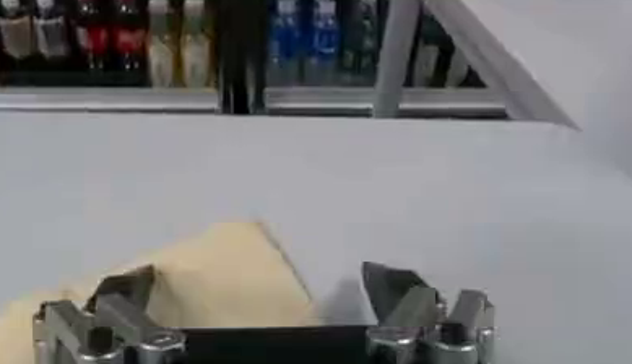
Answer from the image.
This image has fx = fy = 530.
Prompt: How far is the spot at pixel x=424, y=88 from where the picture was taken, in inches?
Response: 45.0

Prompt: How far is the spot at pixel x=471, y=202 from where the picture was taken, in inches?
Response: 10.8

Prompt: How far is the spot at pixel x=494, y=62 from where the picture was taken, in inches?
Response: 17.8

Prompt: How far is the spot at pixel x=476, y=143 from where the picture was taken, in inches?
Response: 12.4

